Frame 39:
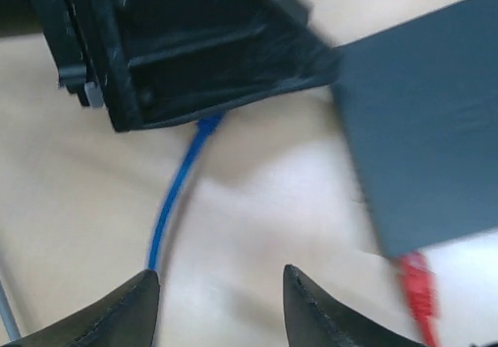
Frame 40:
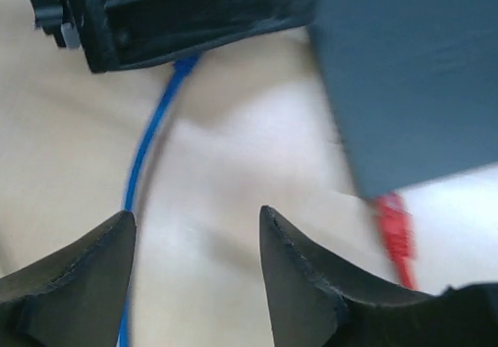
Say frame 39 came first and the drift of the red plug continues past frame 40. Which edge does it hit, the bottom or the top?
The top
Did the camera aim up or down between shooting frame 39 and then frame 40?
Down
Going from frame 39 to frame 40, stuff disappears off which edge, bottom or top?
Top
